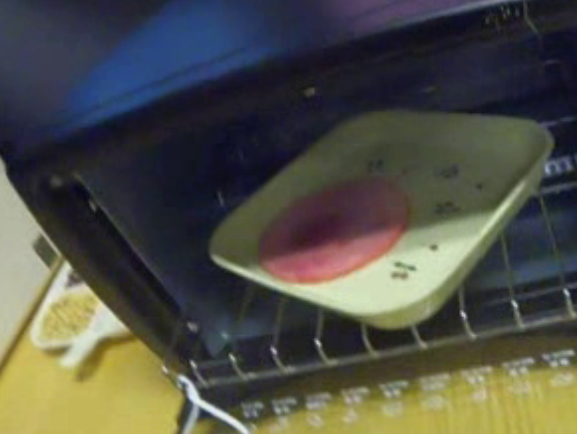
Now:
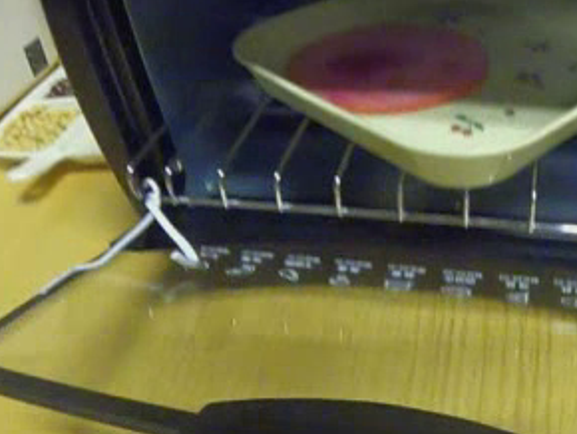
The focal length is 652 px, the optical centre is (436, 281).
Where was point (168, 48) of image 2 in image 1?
[154, 237]
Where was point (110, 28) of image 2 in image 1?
[108, 245]
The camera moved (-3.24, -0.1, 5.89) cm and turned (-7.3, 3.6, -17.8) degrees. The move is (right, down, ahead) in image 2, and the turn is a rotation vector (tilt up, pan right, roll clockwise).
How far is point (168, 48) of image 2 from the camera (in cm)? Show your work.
Match in image 1: (154, 237)
Lens distortion: too large to triangulate
Depth ≈ 23.4 cm
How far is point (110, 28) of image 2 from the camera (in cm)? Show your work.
Match in image 1: (108, 245)
Lens distortion: too large to triangulate
Depth ≈ 19.4 cm
